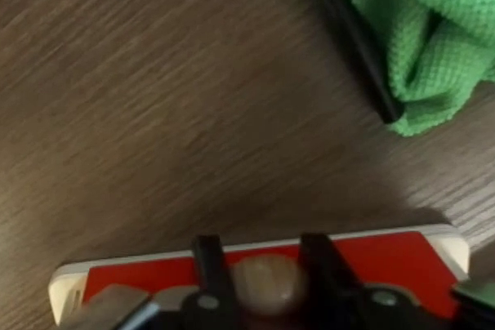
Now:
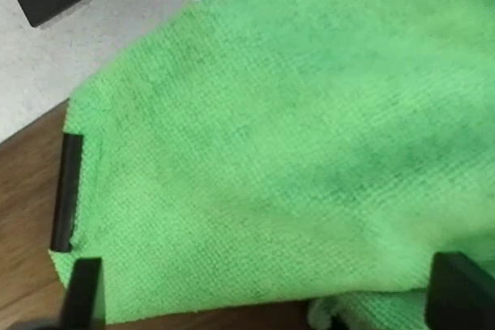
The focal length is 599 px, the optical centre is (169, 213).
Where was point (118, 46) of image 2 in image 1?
out of view
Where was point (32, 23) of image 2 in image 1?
out of view
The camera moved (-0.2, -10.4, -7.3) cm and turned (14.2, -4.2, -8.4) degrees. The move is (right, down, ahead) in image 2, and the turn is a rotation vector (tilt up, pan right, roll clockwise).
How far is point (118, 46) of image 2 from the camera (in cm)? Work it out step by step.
Same point in image 1: out of view, so can't triangulate
Estimated depth ~ 91.7 cm
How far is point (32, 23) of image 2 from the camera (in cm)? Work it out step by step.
Same point in image 1: out of view, so can't triangulate
Estimated depth ~ 93.2 cm
